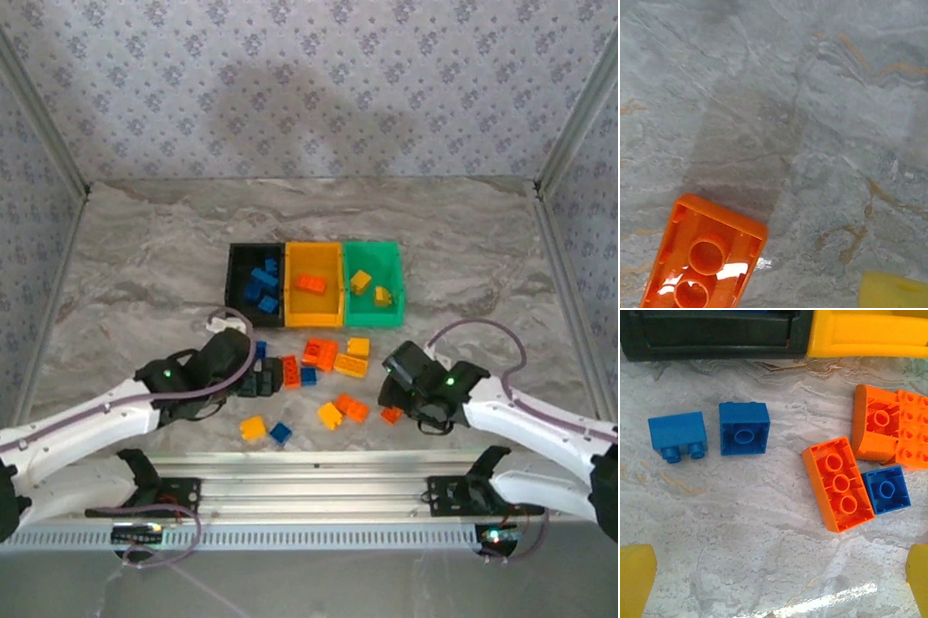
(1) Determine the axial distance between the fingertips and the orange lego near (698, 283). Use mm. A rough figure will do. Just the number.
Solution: 14
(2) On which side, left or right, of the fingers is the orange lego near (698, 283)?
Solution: left
